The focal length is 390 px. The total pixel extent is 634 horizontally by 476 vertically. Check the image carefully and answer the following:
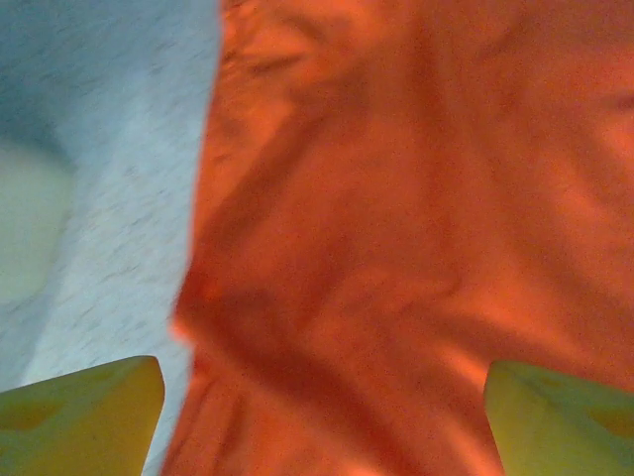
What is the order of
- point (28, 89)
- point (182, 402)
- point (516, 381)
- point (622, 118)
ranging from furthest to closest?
point (28, 89) → point (182, 402) → point (622, 118) → point (516, 381)

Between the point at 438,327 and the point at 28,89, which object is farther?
the point at 28,89

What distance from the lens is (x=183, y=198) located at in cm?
27.8

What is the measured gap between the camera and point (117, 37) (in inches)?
11.53

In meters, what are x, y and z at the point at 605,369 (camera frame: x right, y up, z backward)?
(0.169, -0.077, -0.223)

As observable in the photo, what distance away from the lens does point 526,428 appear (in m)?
0.076

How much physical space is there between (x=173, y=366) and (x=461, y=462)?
199mm

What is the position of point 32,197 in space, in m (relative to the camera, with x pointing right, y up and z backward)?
(-0.199, 0.028, -0.267)

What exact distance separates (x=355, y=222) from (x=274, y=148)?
7.6cm

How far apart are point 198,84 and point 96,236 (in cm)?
13.7

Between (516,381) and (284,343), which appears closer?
(516,381)

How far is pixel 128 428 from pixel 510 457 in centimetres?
8.1

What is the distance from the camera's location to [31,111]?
0.304m

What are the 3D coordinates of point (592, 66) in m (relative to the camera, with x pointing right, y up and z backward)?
(0.168, 0.104, -0.232)

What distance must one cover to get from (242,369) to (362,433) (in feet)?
0.290

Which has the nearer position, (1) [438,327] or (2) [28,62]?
(1) [438,327]

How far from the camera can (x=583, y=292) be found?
0.229 metres

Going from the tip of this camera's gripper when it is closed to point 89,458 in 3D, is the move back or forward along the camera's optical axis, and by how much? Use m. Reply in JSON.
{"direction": "back", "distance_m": 0.026}

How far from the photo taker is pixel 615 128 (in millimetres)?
229

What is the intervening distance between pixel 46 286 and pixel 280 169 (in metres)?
0.206

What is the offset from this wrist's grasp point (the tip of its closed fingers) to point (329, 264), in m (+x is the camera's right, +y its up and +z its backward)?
(0.007, 0.016, -0.164)

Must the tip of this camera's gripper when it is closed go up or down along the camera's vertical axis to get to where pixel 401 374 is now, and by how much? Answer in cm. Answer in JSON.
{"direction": "down", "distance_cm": 5.2}

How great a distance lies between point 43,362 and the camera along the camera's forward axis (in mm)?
294

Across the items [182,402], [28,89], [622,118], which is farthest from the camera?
[28,89]

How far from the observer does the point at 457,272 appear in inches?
9.53

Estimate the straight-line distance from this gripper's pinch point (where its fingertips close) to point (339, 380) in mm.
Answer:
168

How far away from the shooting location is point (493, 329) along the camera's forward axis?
235mm
